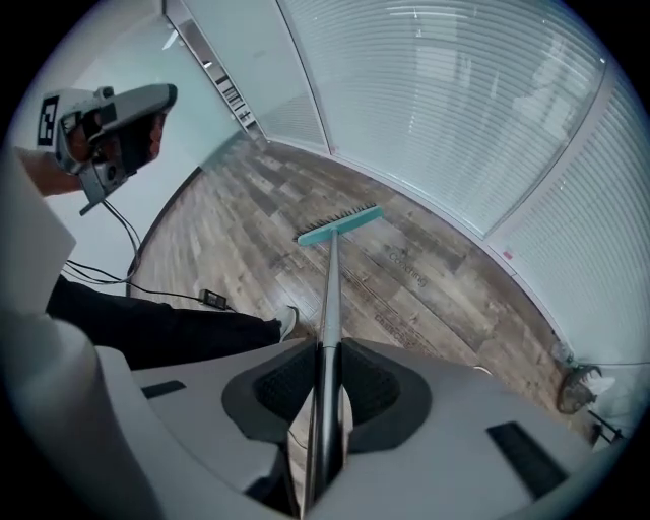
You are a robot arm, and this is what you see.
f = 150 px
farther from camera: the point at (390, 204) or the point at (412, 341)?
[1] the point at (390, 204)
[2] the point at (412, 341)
[1]
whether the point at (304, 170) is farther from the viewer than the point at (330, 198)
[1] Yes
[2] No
[1]
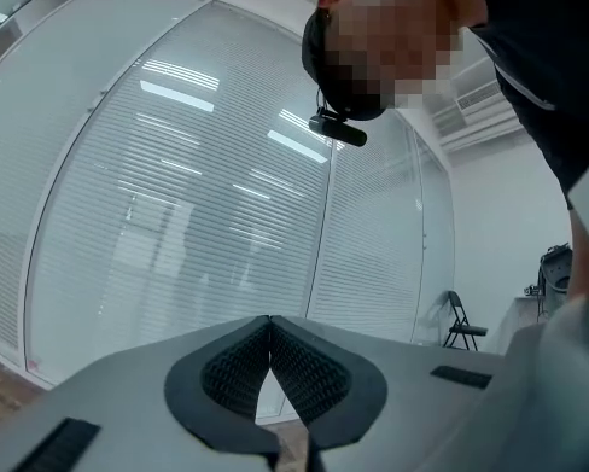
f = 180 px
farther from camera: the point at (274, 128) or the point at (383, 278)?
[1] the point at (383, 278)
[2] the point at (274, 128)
[1]
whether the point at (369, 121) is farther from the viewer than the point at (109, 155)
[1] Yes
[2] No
[1]
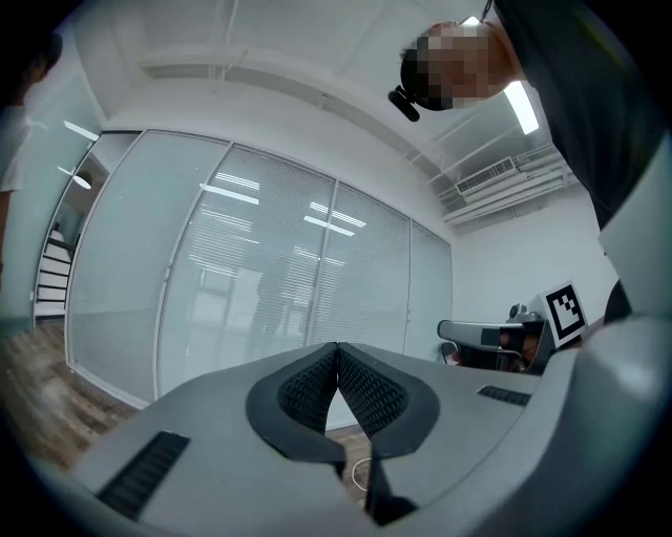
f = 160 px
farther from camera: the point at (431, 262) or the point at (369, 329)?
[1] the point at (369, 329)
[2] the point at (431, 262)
[2]
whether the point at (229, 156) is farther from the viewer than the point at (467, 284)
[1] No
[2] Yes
[1]
